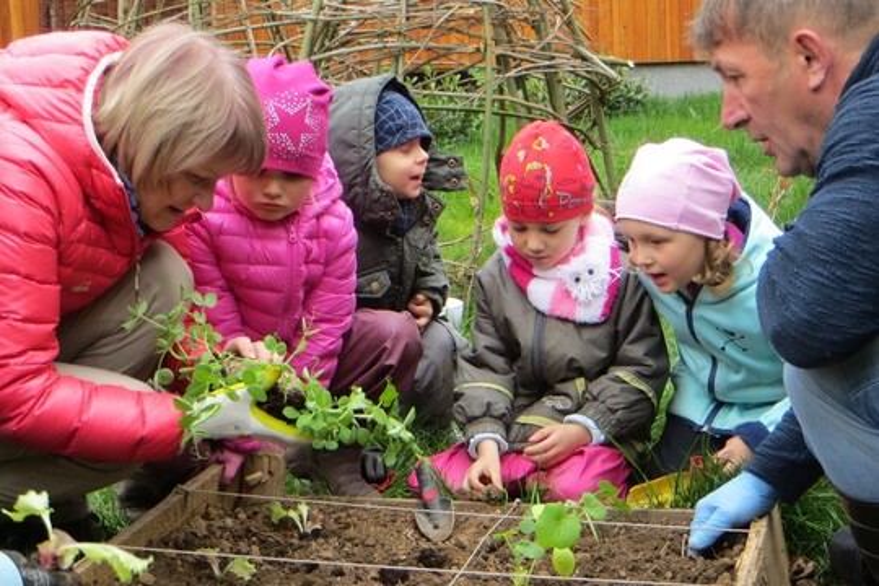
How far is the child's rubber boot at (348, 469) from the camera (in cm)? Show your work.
Edges: (316, 452), (379, 497)
True size ≈ 17.9 cm
Size in pixels = √((379 - 316)² + (497 - 452)²) = 77 px
Focal length ≈ 1440 px
Depth = focal length · true size / size in pixels = 1440 · 17.9 / 77 = 334.8 cm
